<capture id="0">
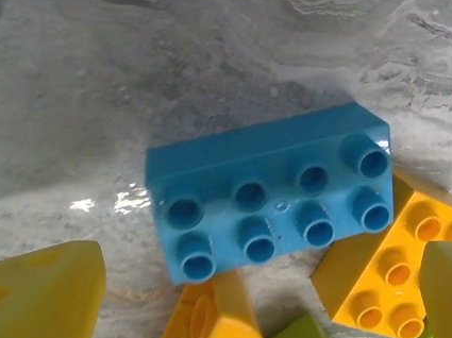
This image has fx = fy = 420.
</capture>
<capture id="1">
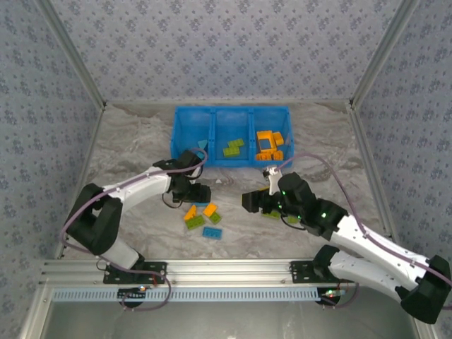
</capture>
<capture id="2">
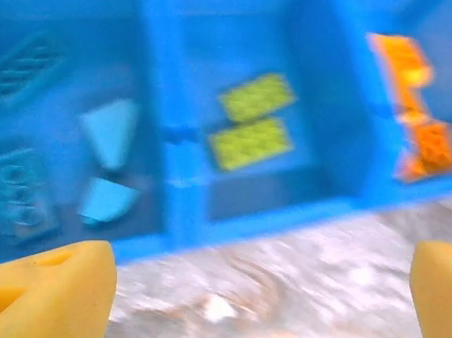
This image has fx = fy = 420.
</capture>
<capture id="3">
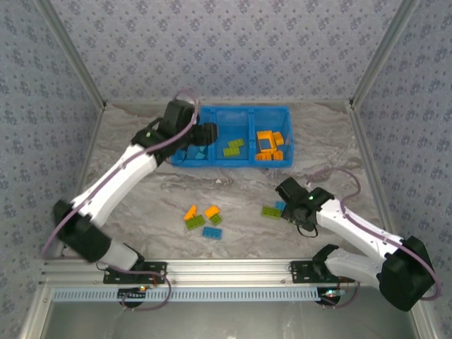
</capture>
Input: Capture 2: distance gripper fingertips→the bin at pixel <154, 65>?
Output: approximately 202 millimeters
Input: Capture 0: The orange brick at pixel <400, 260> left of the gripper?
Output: no
